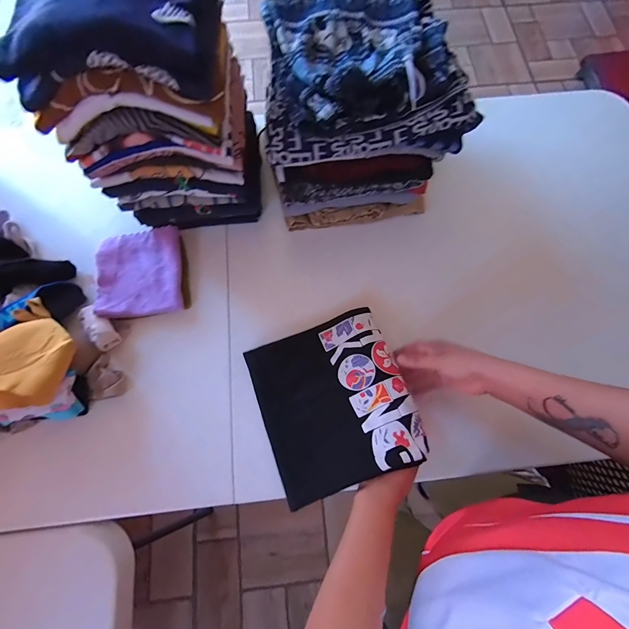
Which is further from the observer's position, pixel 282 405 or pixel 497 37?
pixel 497 37

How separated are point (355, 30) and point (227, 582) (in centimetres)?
146.0

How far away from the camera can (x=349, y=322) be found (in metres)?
0.525

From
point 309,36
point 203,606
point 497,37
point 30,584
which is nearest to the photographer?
point 309,36

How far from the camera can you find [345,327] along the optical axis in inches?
20.57

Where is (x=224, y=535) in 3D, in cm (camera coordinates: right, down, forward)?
(-30.8, 75.4, 107.8)

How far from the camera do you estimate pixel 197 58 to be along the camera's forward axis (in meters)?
0.323

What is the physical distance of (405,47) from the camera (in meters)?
0.391

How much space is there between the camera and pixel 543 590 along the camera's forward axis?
0.206 metres

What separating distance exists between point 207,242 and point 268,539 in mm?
1034

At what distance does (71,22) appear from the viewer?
29.2 centimetres

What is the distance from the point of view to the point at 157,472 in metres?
0.503

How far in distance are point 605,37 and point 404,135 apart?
98.38 inches

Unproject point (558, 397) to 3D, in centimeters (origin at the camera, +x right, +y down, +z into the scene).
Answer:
(27.6, 9.5, 35.6)

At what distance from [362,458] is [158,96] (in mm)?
510

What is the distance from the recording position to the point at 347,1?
1.445 ft

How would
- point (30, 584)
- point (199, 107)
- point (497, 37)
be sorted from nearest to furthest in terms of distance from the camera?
point (199, 107) < point (30, 584) < point (497, 37)

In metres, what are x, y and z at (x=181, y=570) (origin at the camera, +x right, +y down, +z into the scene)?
(-0.456, 0.879, 1.085)

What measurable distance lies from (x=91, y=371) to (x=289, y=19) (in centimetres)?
59.8

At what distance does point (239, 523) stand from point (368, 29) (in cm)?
134.2

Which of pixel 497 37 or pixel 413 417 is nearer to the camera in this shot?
pixel 413 417

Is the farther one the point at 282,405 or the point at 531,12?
the point at 531,12

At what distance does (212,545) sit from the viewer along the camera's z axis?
1069 millimetres
